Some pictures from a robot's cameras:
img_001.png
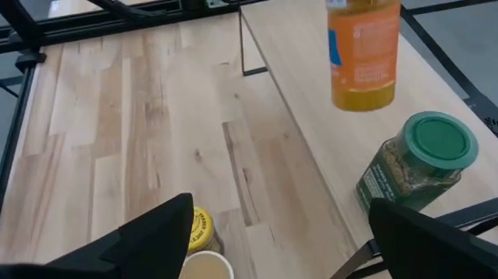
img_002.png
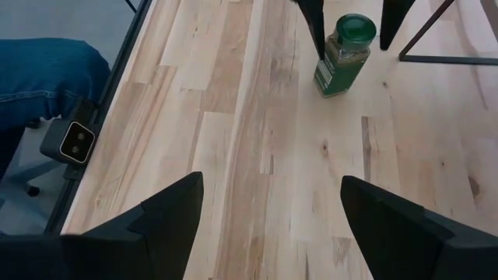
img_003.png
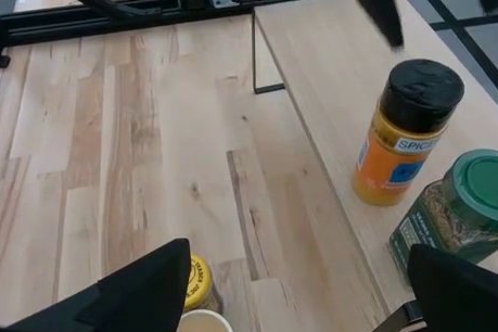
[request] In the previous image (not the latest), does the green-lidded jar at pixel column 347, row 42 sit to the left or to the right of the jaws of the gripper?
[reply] right
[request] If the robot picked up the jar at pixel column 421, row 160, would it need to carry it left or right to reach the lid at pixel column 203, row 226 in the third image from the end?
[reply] left
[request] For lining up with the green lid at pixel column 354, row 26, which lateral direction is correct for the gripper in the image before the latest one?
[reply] right
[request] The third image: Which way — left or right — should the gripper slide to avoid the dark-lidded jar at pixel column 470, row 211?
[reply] left
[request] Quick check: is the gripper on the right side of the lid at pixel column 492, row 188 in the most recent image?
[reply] No
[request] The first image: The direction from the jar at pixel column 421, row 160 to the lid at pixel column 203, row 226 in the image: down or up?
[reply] down
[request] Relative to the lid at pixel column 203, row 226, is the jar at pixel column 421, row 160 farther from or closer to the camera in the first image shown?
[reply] closer
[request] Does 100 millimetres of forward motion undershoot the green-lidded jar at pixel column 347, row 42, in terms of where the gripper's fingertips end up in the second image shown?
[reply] Yes
